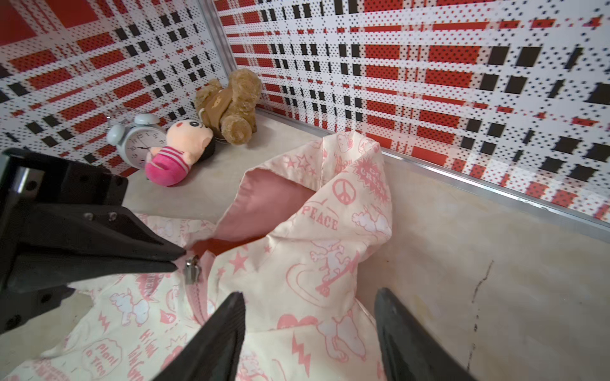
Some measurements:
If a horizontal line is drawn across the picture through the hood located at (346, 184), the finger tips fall below it.
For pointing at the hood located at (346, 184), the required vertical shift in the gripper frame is down.
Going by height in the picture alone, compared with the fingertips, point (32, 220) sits higher.
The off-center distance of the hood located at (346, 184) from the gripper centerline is 4.4 centimeters to the right.
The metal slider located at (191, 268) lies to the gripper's left.
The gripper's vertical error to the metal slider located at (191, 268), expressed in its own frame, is 3.2 centimeters down.
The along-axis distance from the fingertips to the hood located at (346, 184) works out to 16.1 centimeters.
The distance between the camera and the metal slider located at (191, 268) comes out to 15.6 centimeters.
